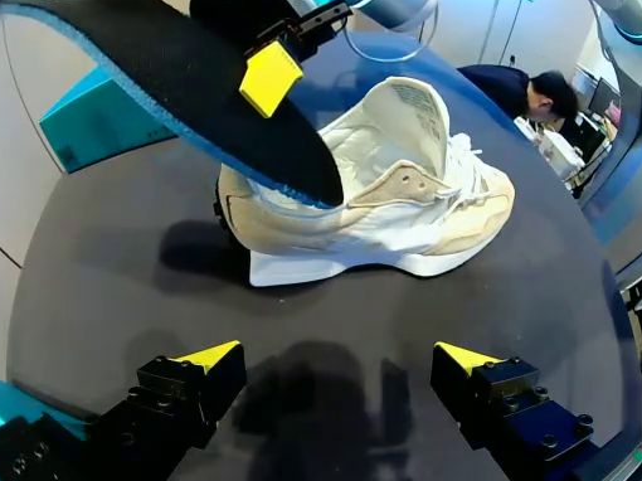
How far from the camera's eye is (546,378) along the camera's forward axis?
0.166 meters

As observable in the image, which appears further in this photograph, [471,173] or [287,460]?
[471,173]

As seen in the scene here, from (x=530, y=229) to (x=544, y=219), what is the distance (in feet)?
0.155

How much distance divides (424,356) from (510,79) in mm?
1052

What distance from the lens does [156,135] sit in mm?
348

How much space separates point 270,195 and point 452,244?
0.500 feet

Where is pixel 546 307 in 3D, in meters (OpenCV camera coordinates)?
(0.247, 0.074, 0.208)

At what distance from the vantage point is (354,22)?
1533mm

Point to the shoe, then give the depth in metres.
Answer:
(379, 208), 0.169 metres

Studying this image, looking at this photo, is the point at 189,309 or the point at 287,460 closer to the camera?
the point at 287,460

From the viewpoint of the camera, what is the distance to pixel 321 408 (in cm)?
17.2

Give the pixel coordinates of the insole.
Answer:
[154, 57]

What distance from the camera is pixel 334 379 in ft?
0.607

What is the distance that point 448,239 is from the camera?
0.665 feet

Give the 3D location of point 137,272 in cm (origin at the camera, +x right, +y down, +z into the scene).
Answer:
(-19.5, 3.3, 23.2)

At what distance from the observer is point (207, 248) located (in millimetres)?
249

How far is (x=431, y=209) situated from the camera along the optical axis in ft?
0.593

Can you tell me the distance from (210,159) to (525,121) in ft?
8.668

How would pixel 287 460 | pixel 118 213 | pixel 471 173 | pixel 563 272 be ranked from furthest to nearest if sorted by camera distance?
pixel 118 213 > pixel 563 272 > pixel 471 173 > pixel 287 460
